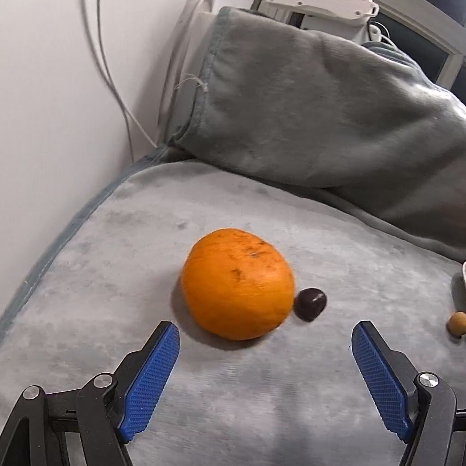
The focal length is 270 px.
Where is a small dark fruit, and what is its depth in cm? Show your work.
Location: (309, 303)
Edge pixels: (297, 317), (320, 290)
Span in pixels = sqrt((320 - 297)^2 + (317 - 290)^2) = 35 px
Physical span ≈ 2.7 cm
Distance from the camera = focal length * physical span / span in pixels = 270 * 2.7 / 35 = 20.8 cm
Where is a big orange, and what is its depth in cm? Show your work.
Location: (237, 284)
Edge pixels: (185, 260), (290, 313)
Span in pixels = sqrt((290 - 185)^2 + (313 - 260)^2) = 118 px
Physical span ≈ 6.9 cm
Distance from the camera = focal length * physical span / span in pixels = 270 * 6.9 / 118 = 15.8 cm
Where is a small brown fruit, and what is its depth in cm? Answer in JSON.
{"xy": [459, 324], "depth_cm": 23.1}
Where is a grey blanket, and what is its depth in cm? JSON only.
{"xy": [226, 401], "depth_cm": 13.7}
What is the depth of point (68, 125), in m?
0.147
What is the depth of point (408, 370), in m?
0.078
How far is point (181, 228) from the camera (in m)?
0.227
